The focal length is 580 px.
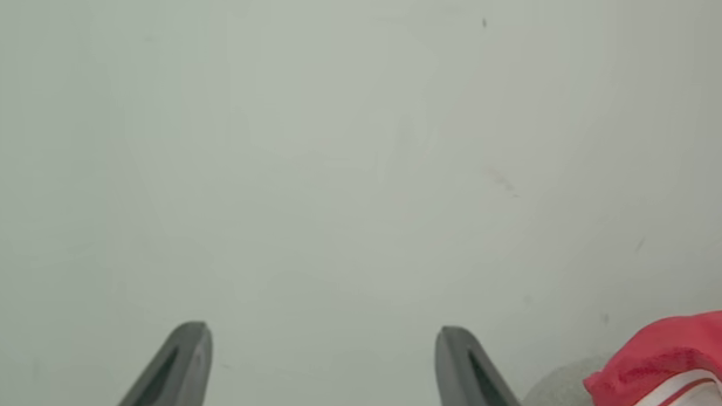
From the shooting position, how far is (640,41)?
0.615 m

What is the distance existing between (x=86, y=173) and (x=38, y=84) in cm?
10.8

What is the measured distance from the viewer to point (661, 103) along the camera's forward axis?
0.628 m

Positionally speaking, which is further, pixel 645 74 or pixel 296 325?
pixel 296 325

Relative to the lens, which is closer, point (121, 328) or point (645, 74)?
point (645, 74)

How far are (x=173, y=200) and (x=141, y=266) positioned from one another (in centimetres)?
10.0

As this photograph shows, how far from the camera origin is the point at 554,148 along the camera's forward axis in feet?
2.119

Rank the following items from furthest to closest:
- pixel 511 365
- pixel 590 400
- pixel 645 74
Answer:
pixel 511 365 → pixel 645 74 → pixel 590 400

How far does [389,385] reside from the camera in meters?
0.731

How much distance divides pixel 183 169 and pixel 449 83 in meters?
0.313

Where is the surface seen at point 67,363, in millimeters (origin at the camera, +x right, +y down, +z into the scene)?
(-410, 219, 751)

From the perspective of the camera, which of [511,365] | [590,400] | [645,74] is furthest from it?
[511,365]

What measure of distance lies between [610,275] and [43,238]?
693 mm

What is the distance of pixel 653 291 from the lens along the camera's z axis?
2.228 feet

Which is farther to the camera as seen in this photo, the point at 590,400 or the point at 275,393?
the point at 275,393

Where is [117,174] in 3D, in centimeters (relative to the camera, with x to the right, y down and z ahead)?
(-28.9, -3.4, 68.0)

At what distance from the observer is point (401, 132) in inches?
25.64

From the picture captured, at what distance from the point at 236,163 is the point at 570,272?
16.03 inches

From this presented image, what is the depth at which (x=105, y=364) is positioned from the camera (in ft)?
2.450

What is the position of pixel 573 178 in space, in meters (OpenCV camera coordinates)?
(0.231, -0.025, 0.653)

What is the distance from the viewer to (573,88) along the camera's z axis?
2.067 ft

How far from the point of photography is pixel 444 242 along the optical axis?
67.9 cm

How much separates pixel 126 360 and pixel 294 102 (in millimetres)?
415
